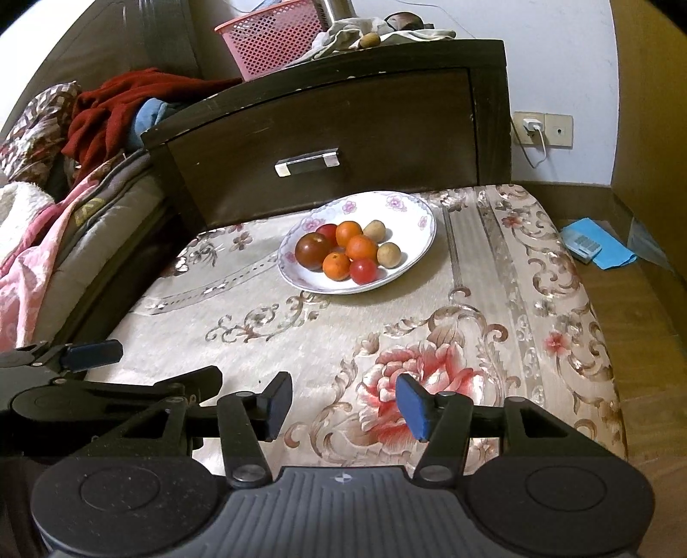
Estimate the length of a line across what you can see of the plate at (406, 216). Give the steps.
True size ≈ 17.6 cm
Edge pixels: (279, 270), (433, 217)
Size in pixels = √((433 − 279)² + (270 − 217)²) = 163 px
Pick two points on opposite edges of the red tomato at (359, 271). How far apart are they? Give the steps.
True size ≈ 2.7 cm
Edge pixels: (350, 273), (377, 269)
Size in pixels = √((377 − 350)² + (273 − 269)²) = 27 px
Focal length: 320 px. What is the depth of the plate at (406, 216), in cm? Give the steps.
Distance = focal length × true size ÷ size in pixels = 320 × 17.6 ÷ 163 = 34.6 cm
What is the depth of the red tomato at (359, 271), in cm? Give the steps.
Distance = focal length × true size ÷ size in pixels = 320 × 2.7 ÷ 27 = 32.0 cm
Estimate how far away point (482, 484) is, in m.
0.05
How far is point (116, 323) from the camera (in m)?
0.38
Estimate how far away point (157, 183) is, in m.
0.47
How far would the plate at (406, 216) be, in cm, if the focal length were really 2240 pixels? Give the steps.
Distance = focal length × true size ÷ size in pixels = 2240 × 17.6 ÷ 163 = 241.9 cm
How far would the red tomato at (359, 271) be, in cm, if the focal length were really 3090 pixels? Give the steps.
Distance = focal length × true size ÷ size in pixels = 3090 × 2.7 ÷ 27 = 309.0 cm
